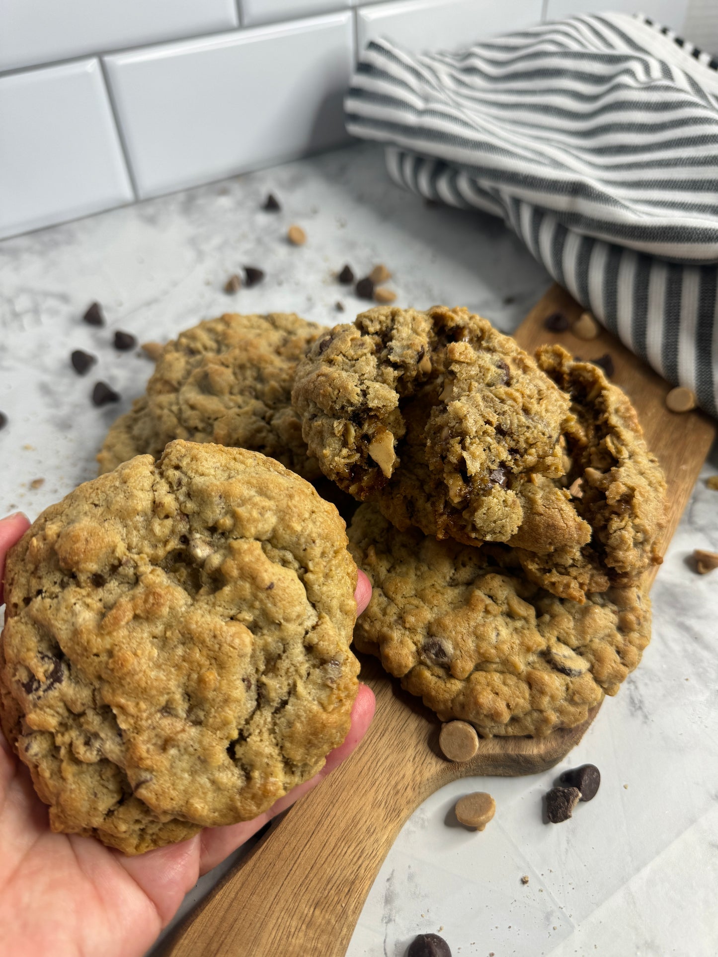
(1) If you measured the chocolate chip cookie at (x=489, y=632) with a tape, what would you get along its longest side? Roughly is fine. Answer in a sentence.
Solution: Measured along its longest side, the chocolate chip cookie at (x=489, y=632) is about 98 mm.
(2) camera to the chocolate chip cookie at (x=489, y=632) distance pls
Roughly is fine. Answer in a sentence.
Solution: The distance from the camera to the chocolate chip cookie at (x=489, y=632) is 333 mm.
